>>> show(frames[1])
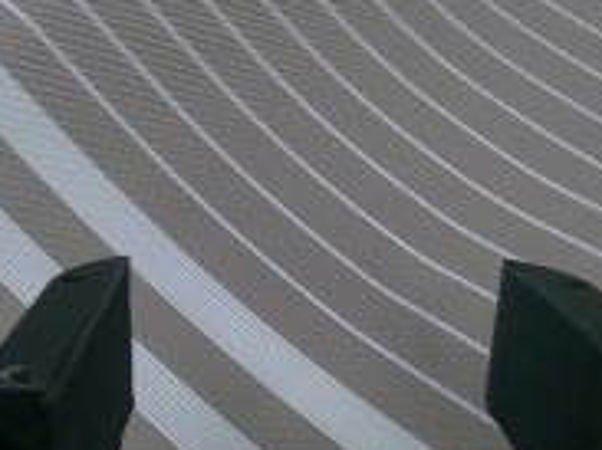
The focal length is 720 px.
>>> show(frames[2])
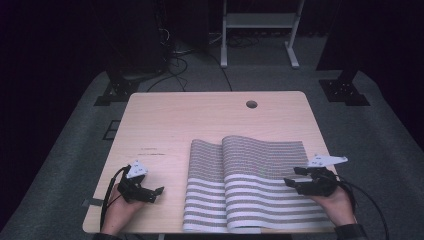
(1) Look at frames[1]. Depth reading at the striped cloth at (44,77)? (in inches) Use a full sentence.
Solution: The scene depth at the striped cloth at (44,77) is 8.0 inches.
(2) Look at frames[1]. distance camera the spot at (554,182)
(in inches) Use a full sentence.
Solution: From the lens, the spot at (554,182) is about 7.3 inches away.
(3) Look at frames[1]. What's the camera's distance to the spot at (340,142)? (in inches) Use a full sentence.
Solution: The scene depth at the spot at (340,142) is 7.6 inches.
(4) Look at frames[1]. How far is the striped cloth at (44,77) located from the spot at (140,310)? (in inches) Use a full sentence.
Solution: The real-world distance between the striped cloth at (44,77) and the spot at (140,310) is approximately 3.2 inches.
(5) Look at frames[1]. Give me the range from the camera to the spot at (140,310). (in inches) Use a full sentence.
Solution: The spot at (140,310) sits 6.6 inches from the camera.
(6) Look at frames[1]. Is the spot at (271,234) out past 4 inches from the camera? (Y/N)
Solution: Y.
